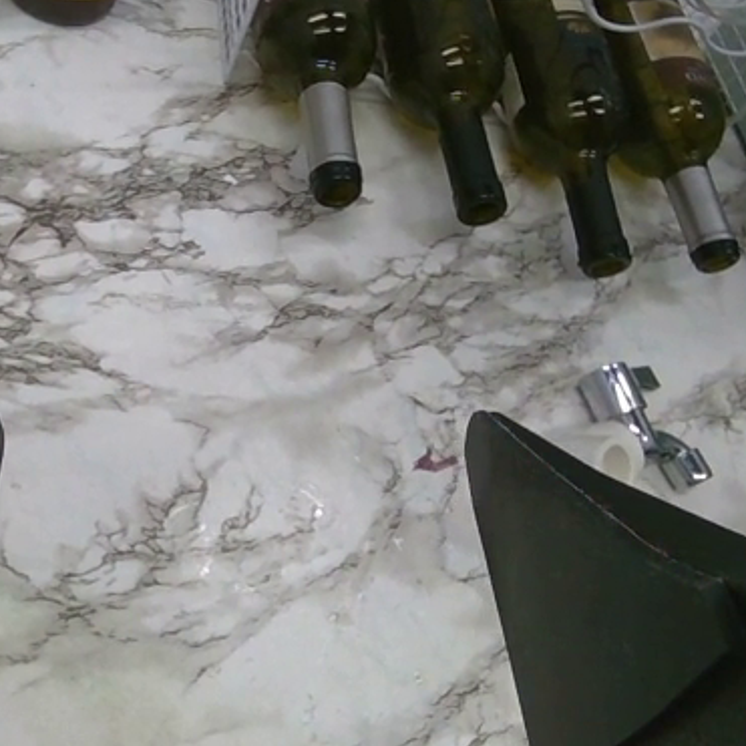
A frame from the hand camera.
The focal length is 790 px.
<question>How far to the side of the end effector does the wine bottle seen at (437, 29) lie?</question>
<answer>right: 4.4in</answer>
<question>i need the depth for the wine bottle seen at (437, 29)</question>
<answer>about 19.2in</answer>
